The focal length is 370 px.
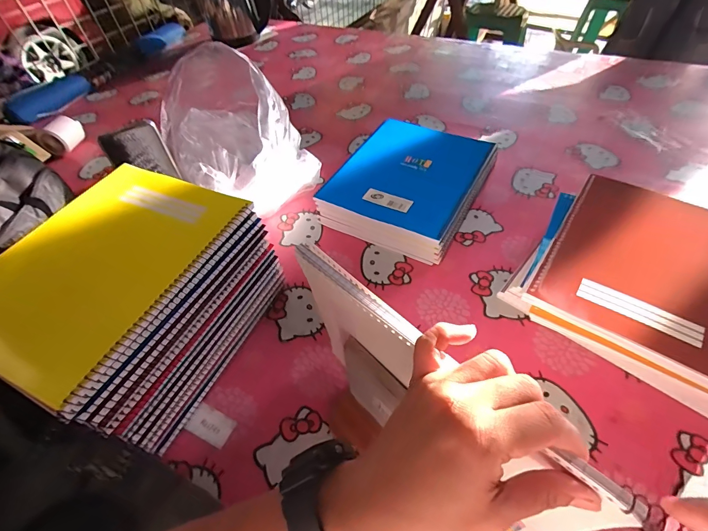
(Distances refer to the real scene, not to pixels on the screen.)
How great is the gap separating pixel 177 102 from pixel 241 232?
41.7 cm

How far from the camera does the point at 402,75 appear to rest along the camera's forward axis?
3.088 feet

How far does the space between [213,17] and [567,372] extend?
127.6 cm

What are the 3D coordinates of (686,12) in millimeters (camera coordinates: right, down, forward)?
(1123, -855, 1235)

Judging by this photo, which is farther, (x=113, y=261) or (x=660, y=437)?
(x=113, y=261)

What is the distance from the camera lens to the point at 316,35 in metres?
1.159

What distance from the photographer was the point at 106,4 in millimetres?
1077

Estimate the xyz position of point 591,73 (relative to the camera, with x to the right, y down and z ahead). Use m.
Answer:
(0.573, -0.462, 0.880)

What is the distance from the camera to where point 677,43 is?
128.8 cm

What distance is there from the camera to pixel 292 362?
447mm

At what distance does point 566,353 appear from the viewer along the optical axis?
42.8 cm

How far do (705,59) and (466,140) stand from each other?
4.486ft

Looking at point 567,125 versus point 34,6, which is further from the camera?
point 34,6

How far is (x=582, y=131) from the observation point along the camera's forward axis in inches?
28.44

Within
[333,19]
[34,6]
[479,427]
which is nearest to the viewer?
[479,427]

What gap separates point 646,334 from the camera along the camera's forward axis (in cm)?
36.5

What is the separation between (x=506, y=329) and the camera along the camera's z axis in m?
0.454

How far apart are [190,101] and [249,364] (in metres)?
0.518

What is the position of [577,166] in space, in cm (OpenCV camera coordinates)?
(40.0, -17.8, 65.3)

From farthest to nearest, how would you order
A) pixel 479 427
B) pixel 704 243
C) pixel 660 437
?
pixel 704 243, pixel 660 437, pixel 479 427

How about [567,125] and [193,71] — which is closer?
[193,71]

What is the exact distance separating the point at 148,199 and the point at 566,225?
524 mm

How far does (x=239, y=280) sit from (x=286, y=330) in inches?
3.85
